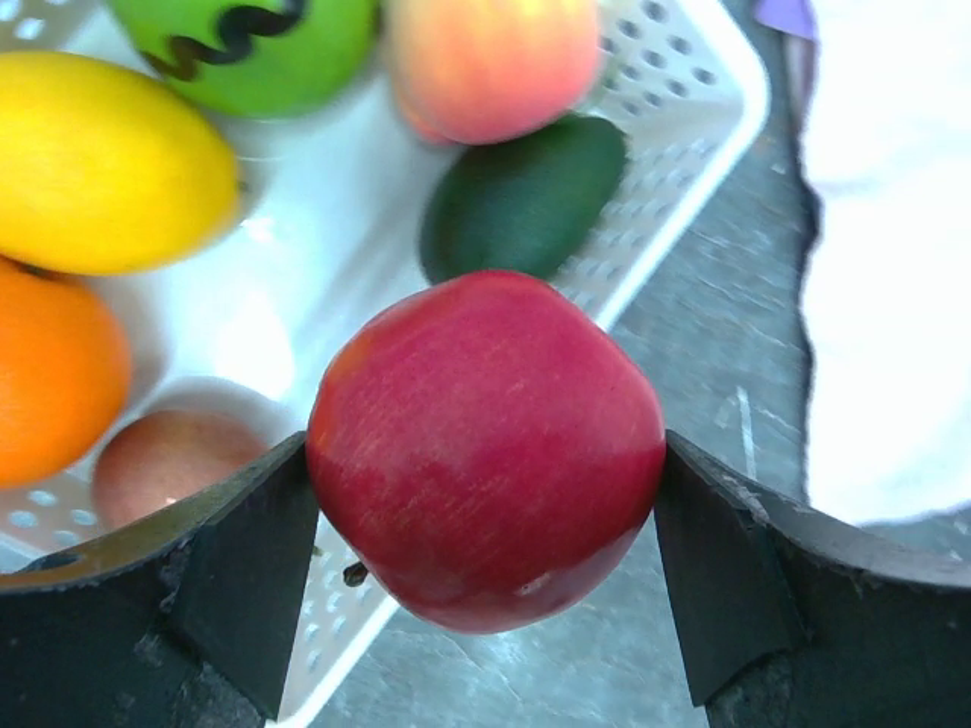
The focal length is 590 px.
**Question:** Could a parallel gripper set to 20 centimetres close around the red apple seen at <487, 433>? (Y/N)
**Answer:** Y

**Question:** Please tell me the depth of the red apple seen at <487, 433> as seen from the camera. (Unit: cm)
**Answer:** Relative to the camera, the red apple seen at <487, 433> sits at a depth of 10.4 centimetres.

